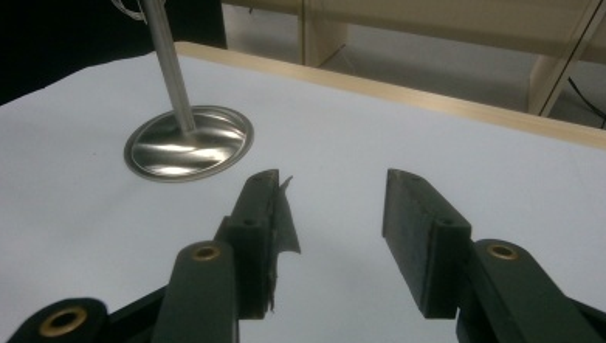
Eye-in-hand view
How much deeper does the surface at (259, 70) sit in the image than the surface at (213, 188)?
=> Around 248 mm deeper.
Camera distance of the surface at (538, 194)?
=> That's 334 mm.
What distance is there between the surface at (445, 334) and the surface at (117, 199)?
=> ~306 mm
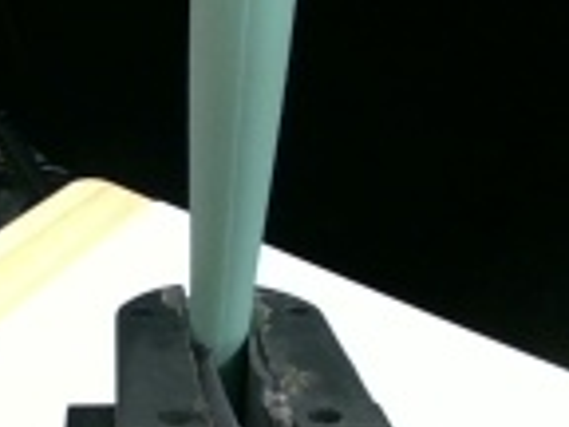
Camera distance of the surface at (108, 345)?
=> That's 563 mm.
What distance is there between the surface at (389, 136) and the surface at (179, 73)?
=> ~367 mm
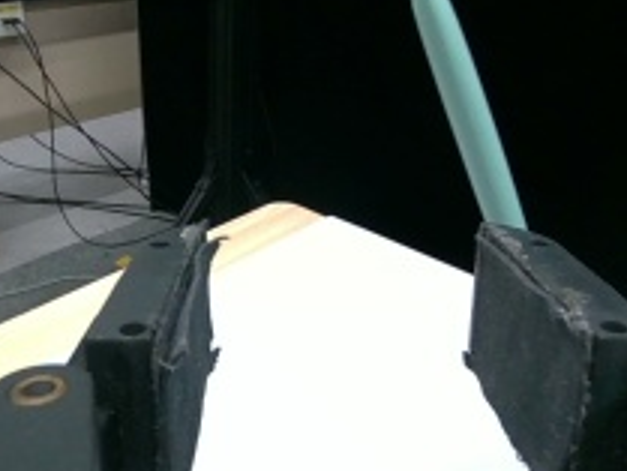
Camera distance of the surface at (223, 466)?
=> That's 386 mm.
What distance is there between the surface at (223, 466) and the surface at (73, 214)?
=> ~1886 mm
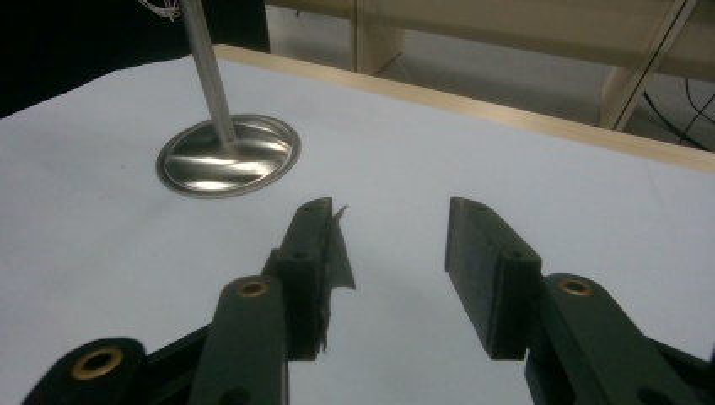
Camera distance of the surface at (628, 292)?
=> That's 271 mm.
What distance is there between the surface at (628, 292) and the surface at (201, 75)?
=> ~392 mm
